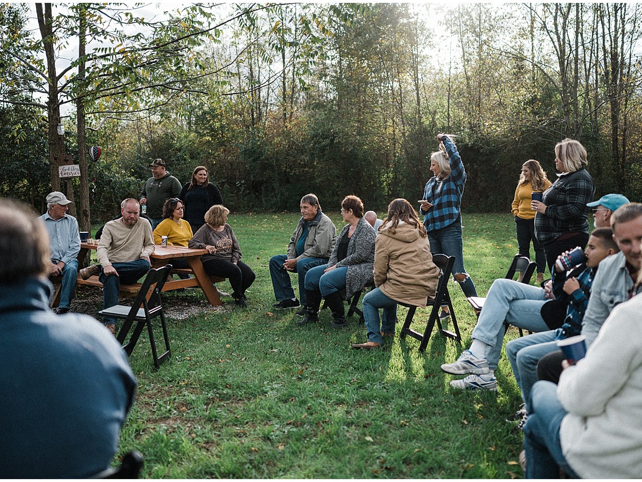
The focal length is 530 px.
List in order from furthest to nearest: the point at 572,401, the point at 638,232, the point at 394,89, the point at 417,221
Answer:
1. the point at 394,89
2. the point at 417,221
3. the point at 638,232
4. the point at 572,401

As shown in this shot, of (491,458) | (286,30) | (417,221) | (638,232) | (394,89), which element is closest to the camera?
(638,232)

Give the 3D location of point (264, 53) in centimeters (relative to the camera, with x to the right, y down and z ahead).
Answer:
(-79, -263, 752)

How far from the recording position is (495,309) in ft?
13.2

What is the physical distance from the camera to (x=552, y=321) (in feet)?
12.2

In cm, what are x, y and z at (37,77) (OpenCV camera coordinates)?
(-436, -252, 831)

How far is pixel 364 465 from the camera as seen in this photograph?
121 inches

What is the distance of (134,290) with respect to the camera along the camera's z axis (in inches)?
243

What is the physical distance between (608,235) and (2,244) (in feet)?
10.3

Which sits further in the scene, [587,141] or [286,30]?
[587,141]

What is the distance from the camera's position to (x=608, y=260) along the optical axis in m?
2.95

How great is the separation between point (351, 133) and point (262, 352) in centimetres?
1762

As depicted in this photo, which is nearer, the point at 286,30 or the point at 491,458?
the point at 491,458

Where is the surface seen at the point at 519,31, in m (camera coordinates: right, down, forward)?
(6.56, -6.91, 17.54)

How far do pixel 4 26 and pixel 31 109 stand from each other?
2.05 m

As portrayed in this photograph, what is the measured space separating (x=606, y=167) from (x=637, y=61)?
12.5 ft

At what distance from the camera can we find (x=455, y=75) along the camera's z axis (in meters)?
21.9

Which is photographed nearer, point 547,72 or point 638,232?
point 638,232

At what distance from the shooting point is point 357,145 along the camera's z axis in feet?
72.5

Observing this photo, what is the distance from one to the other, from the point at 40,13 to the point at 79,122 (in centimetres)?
163

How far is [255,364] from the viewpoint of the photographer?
4.87 m

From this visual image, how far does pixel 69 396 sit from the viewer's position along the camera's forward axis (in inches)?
63.7

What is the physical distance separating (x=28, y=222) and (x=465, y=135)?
20.3 meters
